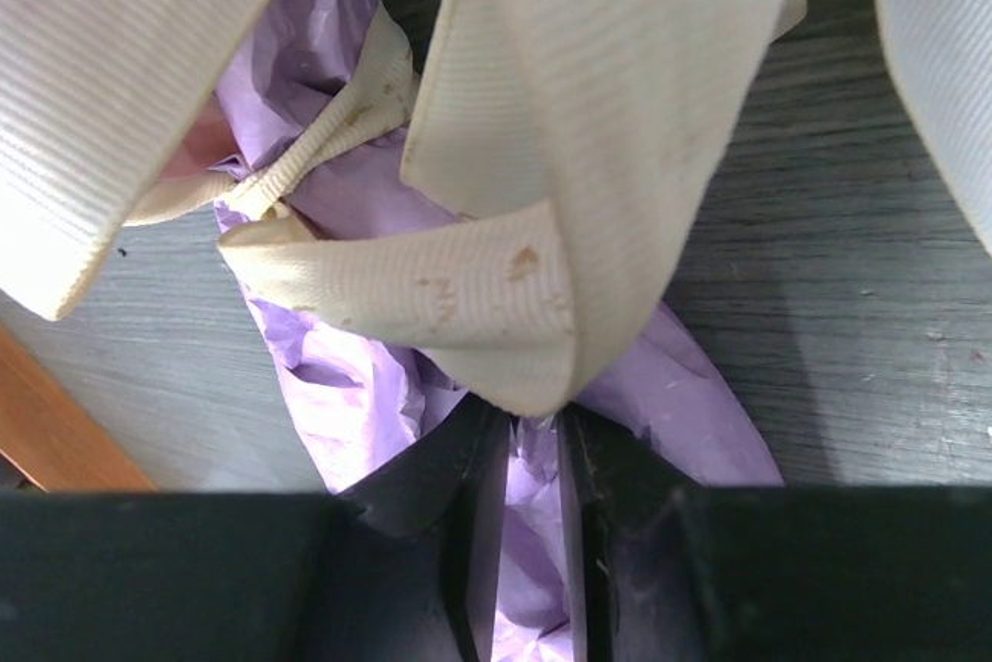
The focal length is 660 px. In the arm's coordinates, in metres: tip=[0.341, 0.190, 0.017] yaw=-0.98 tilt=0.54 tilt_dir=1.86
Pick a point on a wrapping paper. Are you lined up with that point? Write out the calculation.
Wrapping paper: at (369, 395)
Spot straight below the gripper: (548, 360)
Error right in the picture ≈ -0.024 m
Error up in the picture ≈ 0.007 m (as if seen from straight overhead; perspective puts the point's pixel below the landing spot)
Picture right, in the arm's axes = (cos(yaw), sin(yaw)) = (cos(-0.98), sin(-0.98)) = (0.557, -0.830)
Picture up, in the arm's axes = (-sin(yaw), cos(yaw)) = (0.830, 0.557)
Move = error right × picture right + error up × picture up = -0.024 × (0.557, -0.830) + 0.007 × (0.830, 0.557) = (-0.008, 0.024) m
New position = tip + move = (0.341, 0.190) + (-0.008, 0.024) = (0.333, 0.214) m
Length of the move = √((-0.008)² + 0.024²) = 0.025 m
Lined up (within 0.02 m)? 0.025 ≥ 0.02, so no
